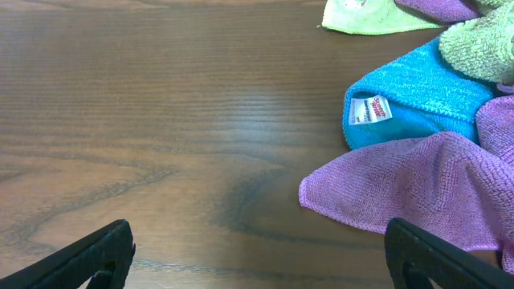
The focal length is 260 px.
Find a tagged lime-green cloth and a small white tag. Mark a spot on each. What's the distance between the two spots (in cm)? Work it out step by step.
Tagged lime-green cloth: at (370, 17), depth ≈ 23.6 cm
Small white tag: at (370, 109), depth ≈ 19.8 cm
Gap in the image plane ≈ 9.1 cm
Depth gap = 23.6 - 19.8 = 3.8 cm
Straight-line distance = √(gap in the image plane² + depth gap²) = √(9.1² + 3.8²) = 9.9 cm
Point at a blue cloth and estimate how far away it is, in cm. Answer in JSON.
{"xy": [436, 97], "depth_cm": 18.0}
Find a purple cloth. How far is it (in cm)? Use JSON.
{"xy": [434, 181], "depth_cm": 14.3}
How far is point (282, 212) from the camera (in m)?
0.177
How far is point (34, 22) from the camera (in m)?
0.259
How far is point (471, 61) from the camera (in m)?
0.175
